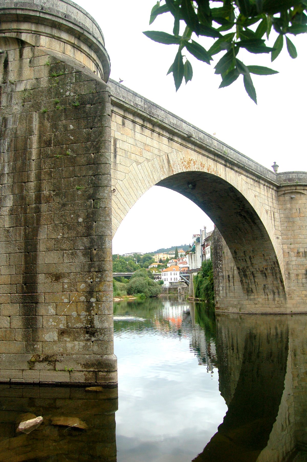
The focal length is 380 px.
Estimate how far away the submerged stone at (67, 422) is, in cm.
419.1
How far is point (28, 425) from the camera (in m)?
4.031
